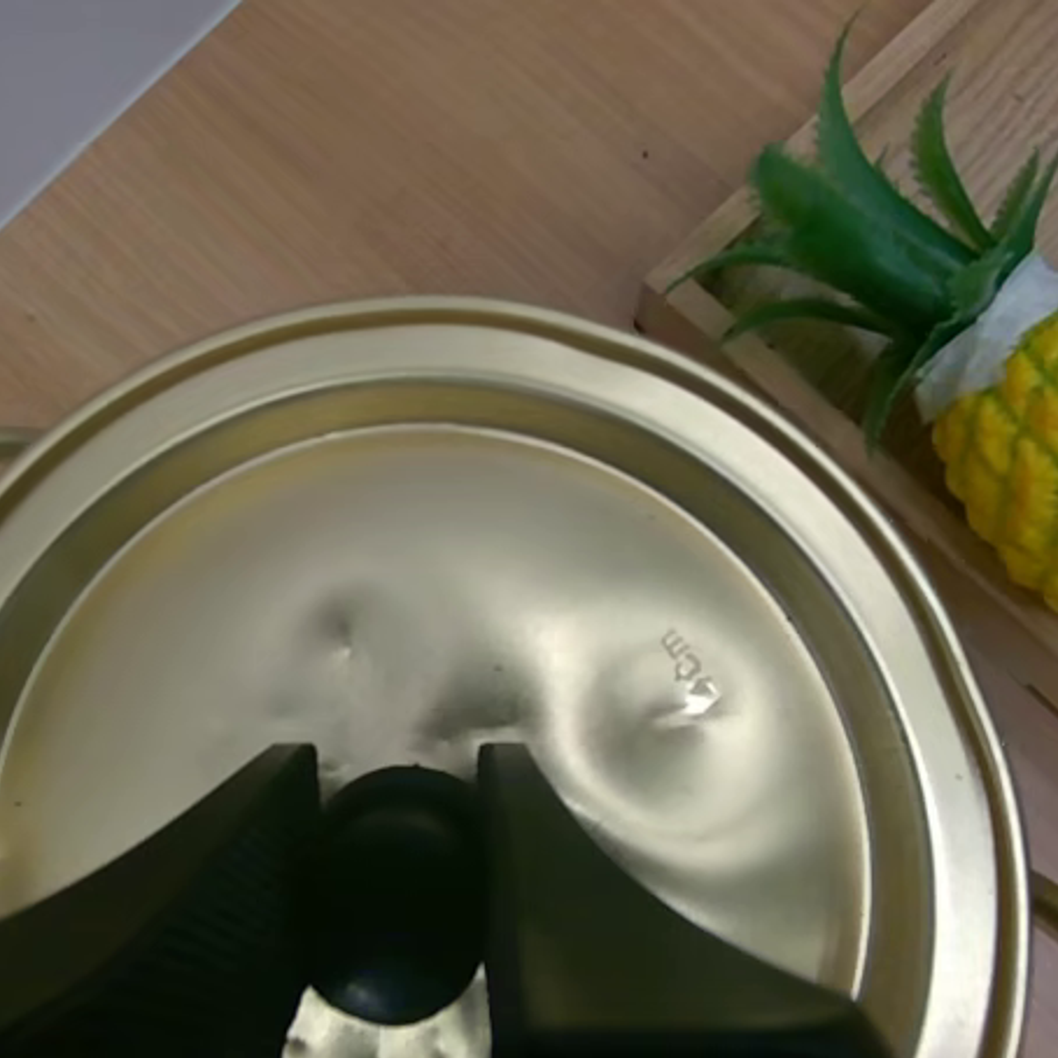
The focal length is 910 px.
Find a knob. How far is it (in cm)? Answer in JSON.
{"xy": [392, 898], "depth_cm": 11.3}
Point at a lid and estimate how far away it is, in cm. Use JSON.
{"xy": [434, 632], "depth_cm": 14.5}
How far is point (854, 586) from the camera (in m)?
0.139
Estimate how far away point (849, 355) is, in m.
0.219
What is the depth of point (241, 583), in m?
0.146
